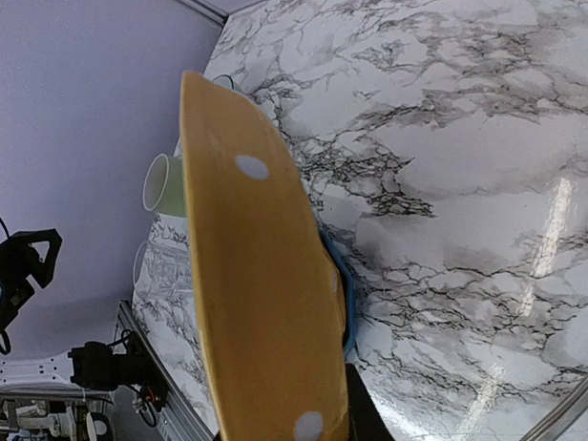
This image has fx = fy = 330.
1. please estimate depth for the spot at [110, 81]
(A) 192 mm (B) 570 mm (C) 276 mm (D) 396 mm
B
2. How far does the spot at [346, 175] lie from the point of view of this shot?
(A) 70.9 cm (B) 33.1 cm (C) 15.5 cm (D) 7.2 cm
B
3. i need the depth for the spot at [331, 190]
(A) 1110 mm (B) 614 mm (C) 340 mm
C
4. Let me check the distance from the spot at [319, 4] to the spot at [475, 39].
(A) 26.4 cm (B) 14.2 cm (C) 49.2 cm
A
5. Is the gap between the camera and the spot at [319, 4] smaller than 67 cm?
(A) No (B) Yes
B
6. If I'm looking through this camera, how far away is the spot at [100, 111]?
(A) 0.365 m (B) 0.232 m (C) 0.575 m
C
